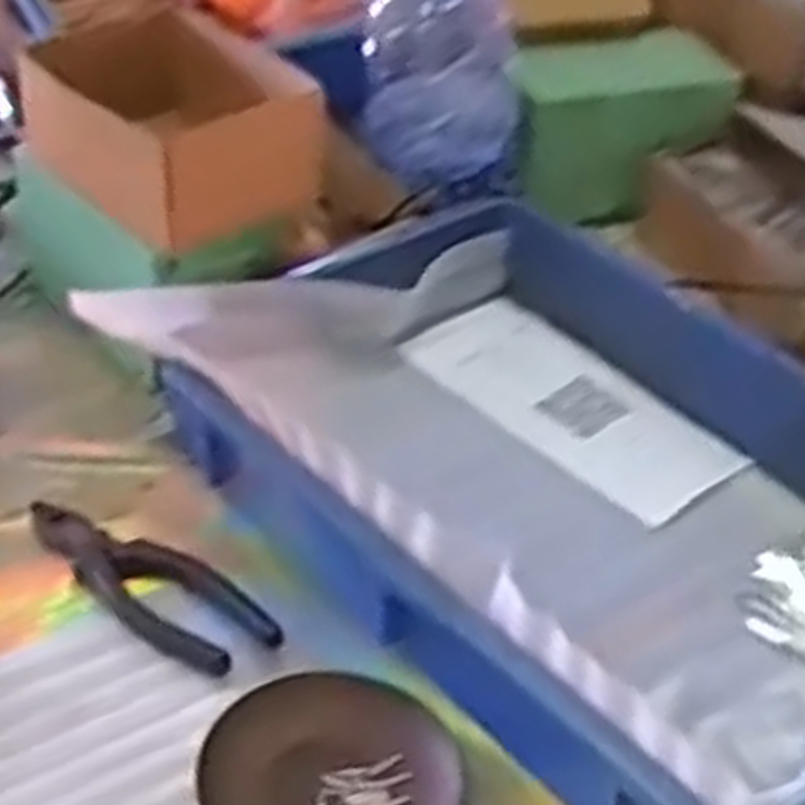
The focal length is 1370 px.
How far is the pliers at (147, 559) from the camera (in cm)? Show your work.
Opposite edges: (64, 508), (270, 648)
Actual size parallel to the image plane ~ 13.0 cm
Size in the image = sqrt((270 - 64)**2 + (648 - 508)**2) = 249 px
Distance from the camera = focal length * actual size / size in the image = 1370 * 13.0 / 249 = 71.5 cm
